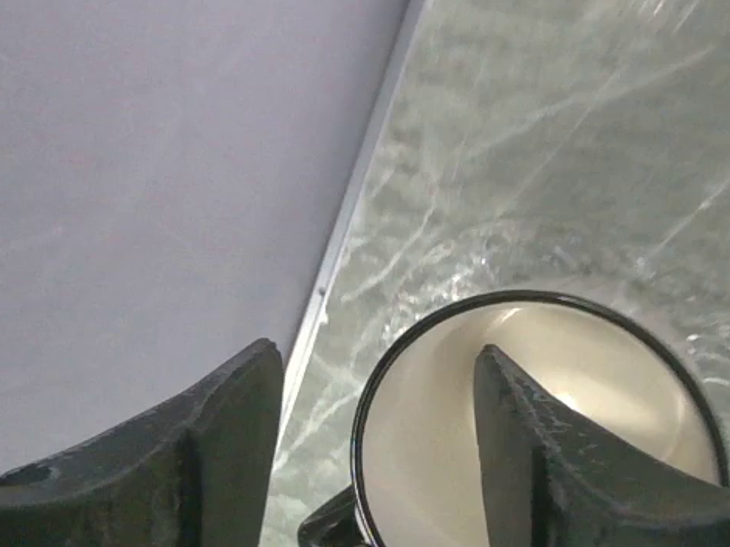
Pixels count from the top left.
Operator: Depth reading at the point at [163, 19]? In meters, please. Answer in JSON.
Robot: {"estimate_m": 0.188}
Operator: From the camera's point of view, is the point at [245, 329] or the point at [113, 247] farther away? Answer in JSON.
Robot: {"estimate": "point at [245, 329]"}
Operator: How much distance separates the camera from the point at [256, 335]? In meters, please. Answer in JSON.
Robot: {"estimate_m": 0.296}
